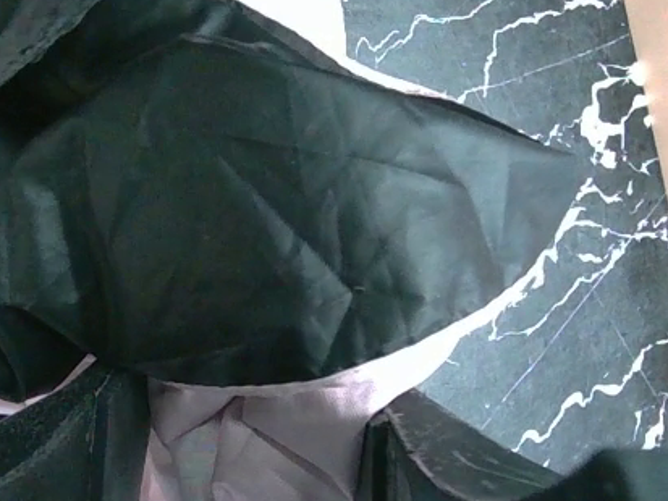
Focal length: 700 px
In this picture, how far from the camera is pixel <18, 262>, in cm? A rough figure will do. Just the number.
10
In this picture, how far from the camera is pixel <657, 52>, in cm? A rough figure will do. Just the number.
25
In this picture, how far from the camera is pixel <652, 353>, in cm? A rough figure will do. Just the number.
27
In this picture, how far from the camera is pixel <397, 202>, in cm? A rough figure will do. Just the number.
9
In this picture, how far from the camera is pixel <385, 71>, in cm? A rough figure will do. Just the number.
20
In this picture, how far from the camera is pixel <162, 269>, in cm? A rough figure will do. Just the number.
10
